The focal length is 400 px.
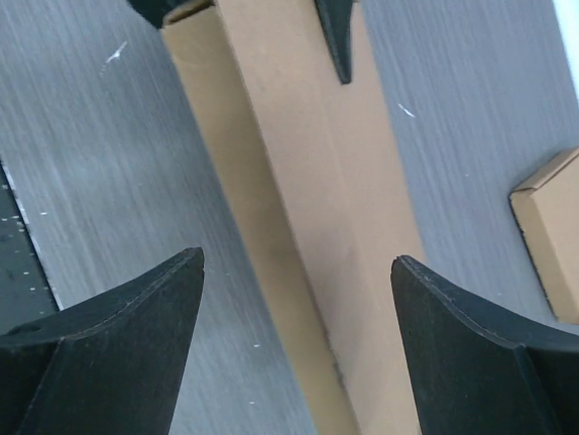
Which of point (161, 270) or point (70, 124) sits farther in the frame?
point (70, 124)

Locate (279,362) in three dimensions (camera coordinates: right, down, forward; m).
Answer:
(-0.009, 0.133, 0.363)

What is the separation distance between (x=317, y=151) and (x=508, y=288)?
0.42m

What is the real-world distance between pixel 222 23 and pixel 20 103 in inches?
8.97

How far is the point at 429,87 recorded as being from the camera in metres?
0.45

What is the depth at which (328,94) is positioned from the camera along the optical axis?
185mm

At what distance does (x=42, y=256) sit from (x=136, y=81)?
0.503ft

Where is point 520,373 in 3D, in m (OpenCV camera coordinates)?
(0.036, 0.025, 0.061)

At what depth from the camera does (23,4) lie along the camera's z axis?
0.964ft

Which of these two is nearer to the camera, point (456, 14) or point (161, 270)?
point (161, 270)

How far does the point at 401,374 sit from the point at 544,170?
42.1 cm

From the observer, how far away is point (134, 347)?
0.304 ft

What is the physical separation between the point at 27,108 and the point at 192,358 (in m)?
0.23

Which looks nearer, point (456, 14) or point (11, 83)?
point (11, 83)

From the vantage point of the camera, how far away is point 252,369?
352 mm

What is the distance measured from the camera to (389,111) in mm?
423

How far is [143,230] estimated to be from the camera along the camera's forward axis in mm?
322

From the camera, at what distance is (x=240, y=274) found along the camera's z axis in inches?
13.85

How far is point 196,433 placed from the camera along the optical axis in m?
0.33

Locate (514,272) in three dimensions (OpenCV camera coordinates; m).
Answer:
(0.288, 0.070, 0.492)

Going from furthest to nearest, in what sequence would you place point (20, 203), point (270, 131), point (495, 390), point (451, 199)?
point (451, 199) → point (20, 203) → point (270, 131) → point (495, 390)

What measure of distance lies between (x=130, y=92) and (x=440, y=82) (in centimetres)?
33.8

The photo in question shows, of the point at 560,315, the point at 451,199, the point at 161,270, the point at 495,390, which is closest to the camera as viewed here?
the point at 495,390
